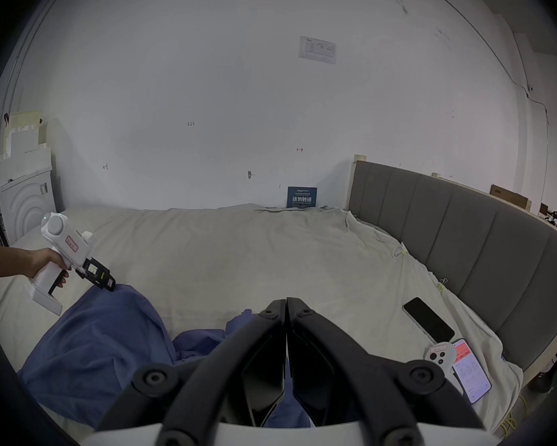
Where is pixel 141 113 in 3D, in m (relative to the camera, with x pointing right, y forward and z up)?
(-0.808, 0.777, 0.622)

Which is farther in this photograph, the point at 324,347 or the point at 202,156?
the point at 202,156

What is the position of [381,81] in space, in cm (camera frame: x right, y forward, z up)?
(65.6, 86.5, 92.0)

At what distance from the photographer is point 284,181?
106.0cm

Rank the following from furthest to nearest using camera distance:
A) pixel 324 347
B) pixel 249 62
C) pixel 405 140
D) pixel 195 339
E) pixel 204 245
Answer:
pixel 405 140 > pixel 249 62 > pixel 204 245 > pixel 195 339 > pixel 324 347

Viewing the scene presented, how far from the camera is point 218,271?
0.49 m

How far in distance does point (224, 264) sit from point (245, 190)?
610mm

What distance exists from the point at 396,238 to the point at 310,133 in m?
0.72

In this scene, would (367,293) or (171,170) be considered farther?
(171,170)

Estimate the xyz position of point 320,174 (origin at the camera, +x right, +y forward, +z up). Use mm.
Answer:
(251, 1072, 288)

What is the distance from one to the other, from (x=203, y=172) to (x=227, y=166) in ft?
0.46

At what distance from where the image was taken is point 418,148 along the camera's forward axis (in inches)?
42.27

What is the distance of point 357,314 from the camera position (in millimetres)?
357

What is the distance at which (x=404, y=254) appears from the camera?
1.779 ft

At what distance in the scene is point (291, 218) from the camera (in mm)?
891

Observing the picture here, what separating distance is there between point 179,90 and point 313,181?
0.95 m

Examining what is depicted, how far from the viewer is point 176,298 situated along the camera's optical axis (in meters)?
0.38

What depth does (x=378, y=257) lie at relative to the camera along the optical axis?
0.55 metres

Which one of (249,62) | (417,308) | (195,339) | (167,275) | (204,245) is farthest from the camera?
(249,62)

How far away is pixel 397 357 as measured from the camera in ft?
0.81

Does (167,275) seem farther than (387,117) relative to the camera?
No

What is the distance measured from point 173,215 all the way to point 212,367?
0.94 metres

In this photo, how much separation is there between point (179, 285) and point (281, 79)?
105.6cm
